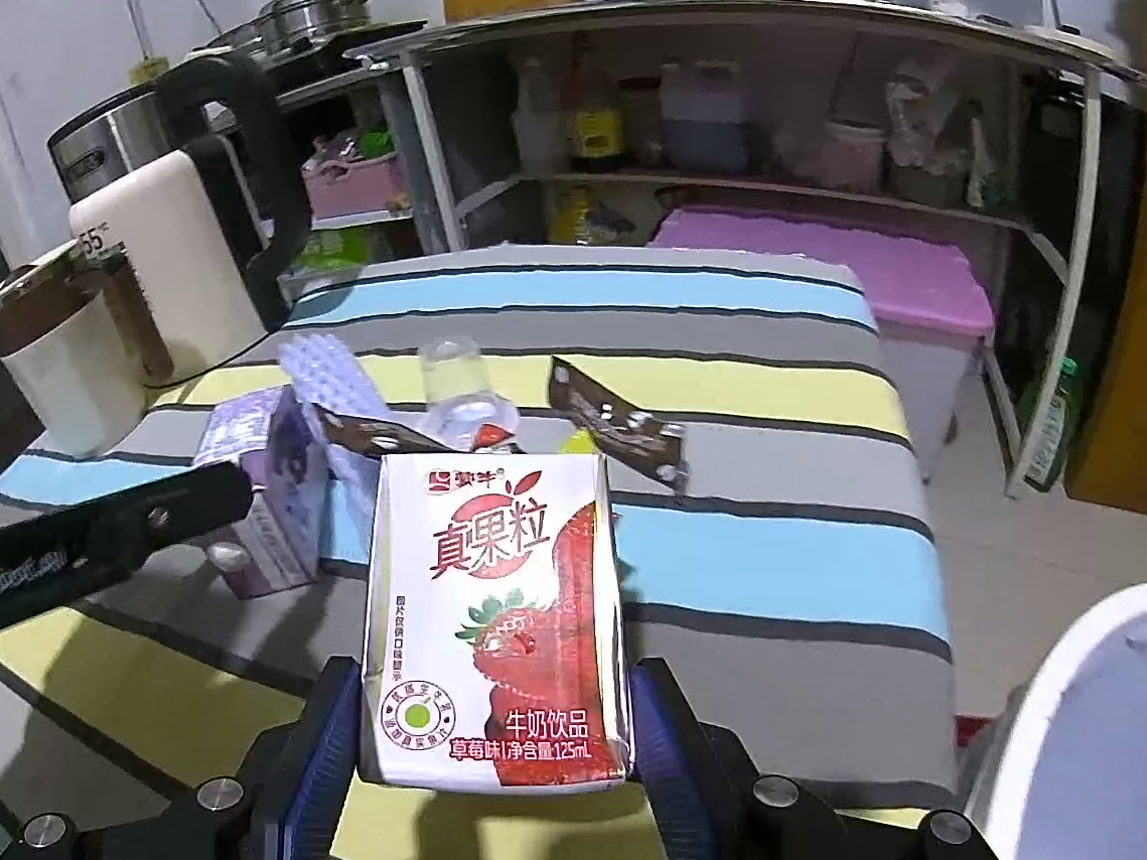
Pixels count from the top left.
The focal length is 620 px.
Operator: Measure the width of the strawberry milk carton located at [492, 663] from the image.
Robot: About 2 inches.
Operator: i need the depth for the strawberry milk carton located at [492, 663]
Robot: 5 inches, roughly.
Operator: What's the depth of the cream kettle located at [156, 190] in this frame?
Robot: I'd estimate 13 inches.
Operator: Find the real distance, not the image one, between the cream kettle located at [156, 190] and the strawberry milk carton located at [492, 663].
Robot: approx 16 inches
